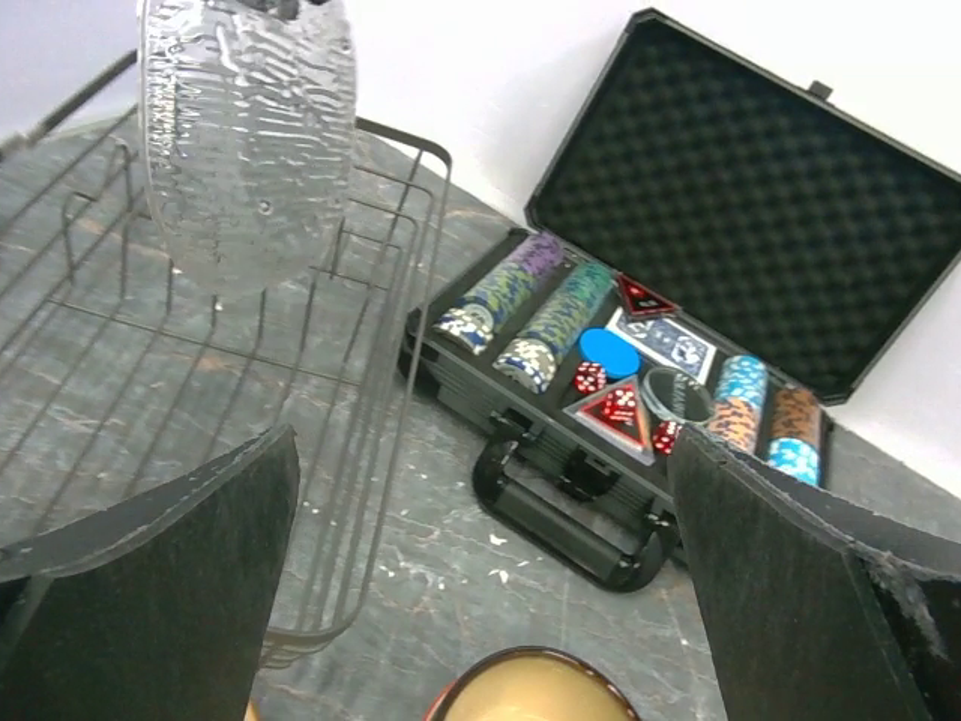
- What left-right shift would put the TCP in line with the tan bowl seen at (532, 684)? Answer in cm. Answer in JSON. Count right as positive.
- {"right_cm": 2.1}
